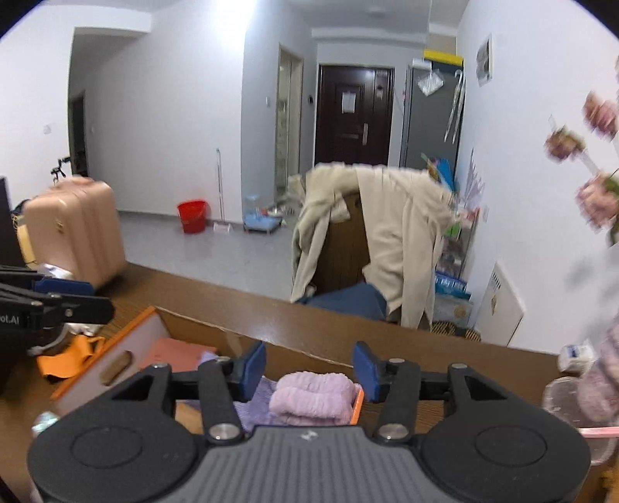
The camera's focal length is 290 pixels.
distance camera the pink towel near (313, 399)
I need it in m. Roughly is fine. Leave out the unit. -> 0.3
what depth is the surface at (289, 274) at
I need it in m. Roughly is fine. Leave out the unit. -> 2.1
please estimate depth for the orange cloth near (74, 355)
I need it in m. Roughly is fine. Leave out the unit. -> 0.3
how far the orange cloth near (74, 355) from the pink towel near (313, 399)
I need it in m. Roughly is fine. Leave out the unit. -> 0.4
